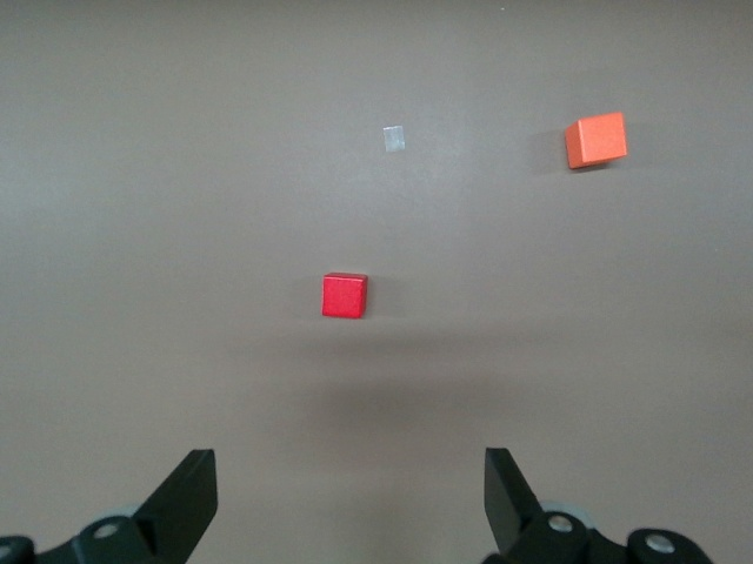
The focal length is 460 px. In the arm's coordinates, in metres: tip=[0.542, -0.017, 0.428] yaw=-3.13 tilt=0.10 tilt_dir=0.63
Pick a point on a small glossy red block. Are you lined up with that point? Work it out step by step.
Small glossy red block: at (344, 290)
Going straight down, the gripper lands at: (400, 285)
Gap right in the picture ≈ -0.065 m
Gap up in the picture ≈ 0.002 m
Picture right, in the arm's axes = (cos(yaw), sin(yaw)) = (cos(-3.13), sin(-3.13)) = (-1.000, -0.012)
Picture up, in the arm's axes = (-sin(yaw), cos(yaw)) = (0.012, -1.000)
Move = gap right * picture right + gap up * picture up = -0.065 * (-1.000, -0.012) + 0.002 * (0.012, -1.000) = (0.065, -0.001) m
Target = tip + move = (0.542, -0.017) + (0.065, -0.001) = (0.607, -0.018) m
Distance to move = sqrt(0.065^2 + (-0.001)^2) = 0.065 m
Lined up (within 0.02 m)? 0.065 >= 0.02, so no
